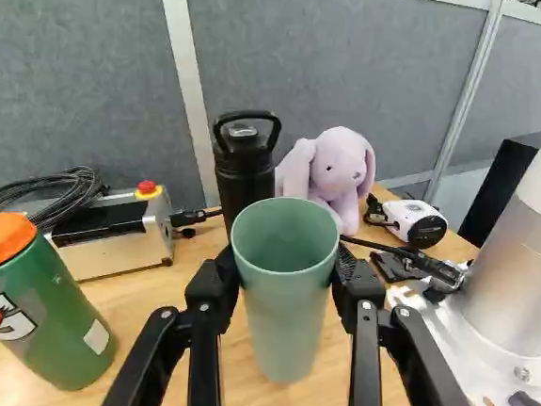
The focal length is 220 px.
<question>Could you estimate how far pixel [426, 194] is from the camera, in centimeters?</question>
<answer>87.7 centimeters</answer>
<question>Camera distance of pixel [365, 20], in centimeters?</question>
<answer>51.5 centimeters</answer>
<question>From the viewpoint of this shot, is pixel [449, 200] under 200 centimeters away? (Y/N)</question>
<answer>Y</answer>
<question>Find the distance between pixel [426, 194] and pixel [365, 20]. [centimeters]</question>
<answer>67.9 centimeters</answer>
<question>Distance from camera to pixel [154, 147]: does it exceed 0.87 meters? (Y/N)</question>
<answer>N</answer>
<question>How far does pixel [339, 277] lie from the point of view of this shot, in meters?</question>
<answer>0.145 meters</answer>
